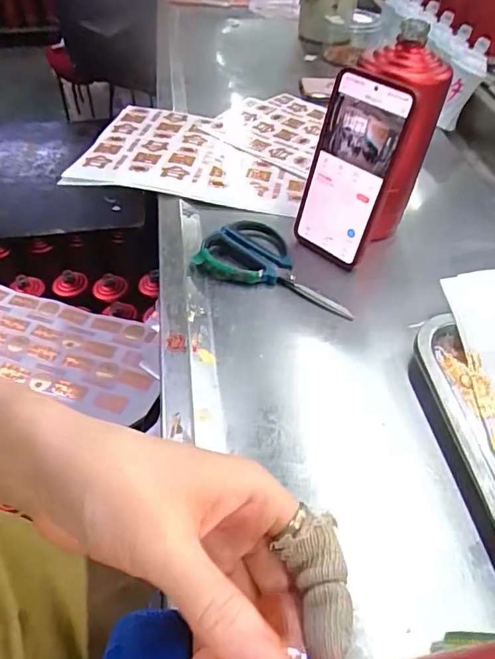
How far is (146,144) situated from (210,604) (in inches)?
23.31

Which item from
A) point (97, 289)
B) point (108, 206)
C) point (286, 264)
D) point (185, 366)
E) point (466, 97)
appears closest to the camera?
point (185, 366)

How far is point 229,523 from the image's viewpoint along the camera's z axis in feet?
0.70

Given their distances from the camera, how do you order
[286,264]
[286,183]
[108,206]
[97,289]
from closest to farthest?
[286,264] < [286,183] < [97,289] < [108,206]

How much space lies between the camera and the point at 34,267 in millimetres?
1226

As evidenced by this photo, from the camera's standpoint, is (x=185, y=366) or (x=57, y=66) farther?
(x=57, y=66)

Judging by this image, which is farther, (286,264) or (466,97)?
(466,97)

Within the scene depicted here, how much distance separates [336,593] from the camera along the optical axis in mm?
200

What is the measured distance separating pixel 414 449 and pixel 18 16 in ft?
8.54

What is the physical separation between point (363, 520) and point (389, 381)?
0.12 m

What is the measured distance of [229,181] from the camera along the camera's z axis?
23.94 inches

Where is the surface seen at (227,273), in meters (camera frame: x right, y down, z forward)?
(-0.019, -0.054, 0.489)

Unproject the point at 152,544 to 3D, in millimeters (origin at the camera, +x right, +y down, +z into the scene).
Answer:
(-33, 75, 175)

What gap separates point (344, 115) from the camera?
0.46 m

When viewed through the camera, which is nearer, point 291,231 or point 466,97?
point 291,231

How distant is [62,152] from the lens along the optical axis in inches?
53.98

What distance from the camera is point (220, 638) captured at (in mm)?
172

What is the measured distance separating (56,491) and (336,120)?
40.6 centimetres

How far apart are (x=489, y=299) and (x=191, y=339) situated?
26.6 centimetres

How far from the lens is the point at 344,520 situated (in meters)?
0.34

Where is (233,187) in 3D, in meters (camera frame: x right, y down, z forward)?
(-0.016, -0.170, 0.600)

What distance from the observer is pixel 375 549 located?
0.32 m

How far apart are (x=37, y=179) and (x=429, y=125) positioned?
1.12m
